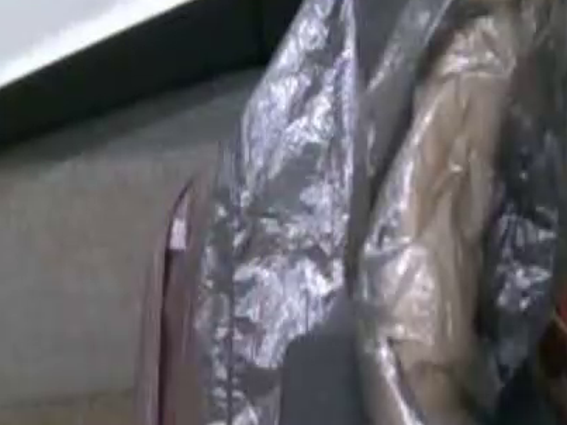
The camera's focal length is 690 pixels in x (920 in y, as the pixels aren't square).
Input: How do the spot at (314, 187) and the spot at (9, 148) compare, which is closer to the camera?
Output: the spot at (314, 187)
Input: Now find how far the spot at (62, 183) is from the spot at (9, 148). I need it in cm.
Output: 3.4 cm
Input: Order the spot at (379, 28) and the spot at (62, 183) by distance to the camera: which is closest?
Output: the spot at (379, 28)
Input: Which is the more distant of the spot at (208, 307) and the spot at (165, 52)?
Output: the spot at (165, 52)
